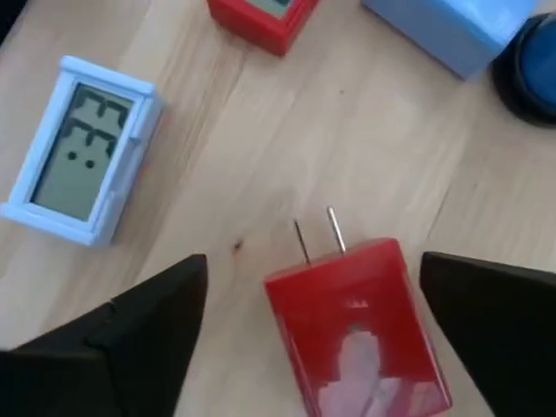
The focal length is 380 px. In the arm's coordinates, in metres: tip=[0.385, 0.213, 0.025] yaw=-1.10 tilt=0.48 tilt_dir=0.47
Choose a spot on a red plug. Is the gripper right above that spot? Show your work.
Red plug: at (358, 327)
Going straight down, the gripper lands at: (317, 268)
Offset right in the image: about 0.013 m
Offset up in the image: about -0.018 m
Image right, in the arm's axes = (cos(yaw), sin(yaw)) = (cos(-1.10), sin(-1.10)) = (0.454, -0.891)
Image up, in the arm's axes = (-sin(yaw), cos(yaw)) = (0.891, 0.454)
Move = offset right * image right + offset up * image up = 0.013 * (0.454, -0.891) + (-0.018) * (0.891, 0.454) = (-0.010, -0.020) m
New position = tip + move = (0.385, 0.213) + (-0.010, -0.020) = (0.375, 0.193) m
Length of the move = sqrt((-0.010)^2 + (-0.020)^2) = 0.022 m
Lined up (within 0.02 m)? 0.022 >= 0.02, so no
